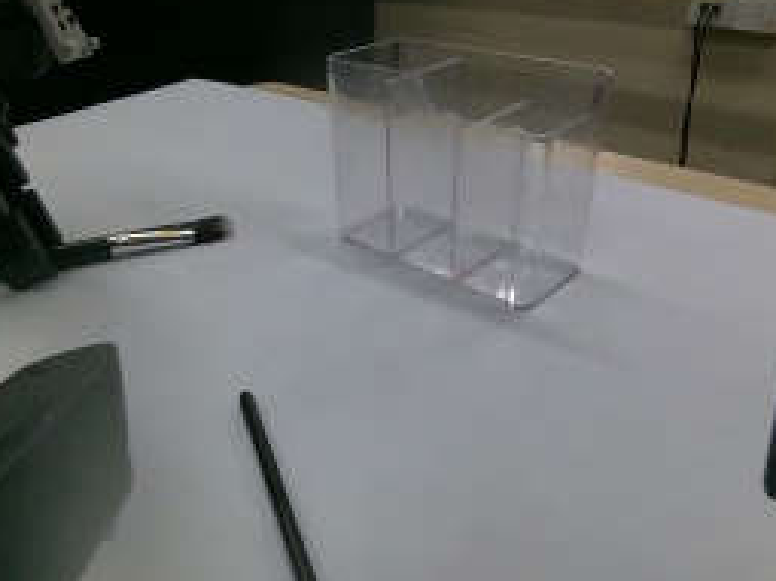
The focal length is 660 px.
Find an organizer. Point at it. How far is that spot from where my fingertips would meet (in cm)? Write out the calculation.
Where the fingertips would meet: pixel (437, 359), depth ≈ 11.2 cm
Organizer: pixel (464, 123), depth ≈ 28.5 cm
Ahead = object depth - fingertip depth = 28.5 - 11.2 = 17.3 cm
Right of the fingertips ≈ 2.5 cm
Down from the fingertips ≈ -9.2 cm
Total distance = sqrt(ahead^2 + right^2 + down^2) = sqrt(17.3^2 + 2.5^2 + (-9.2)^2) = 19.8 cm
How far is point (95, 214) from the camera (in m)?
0.418
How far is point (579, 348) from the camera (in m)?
0.289
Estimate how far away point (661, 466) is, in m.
0.230
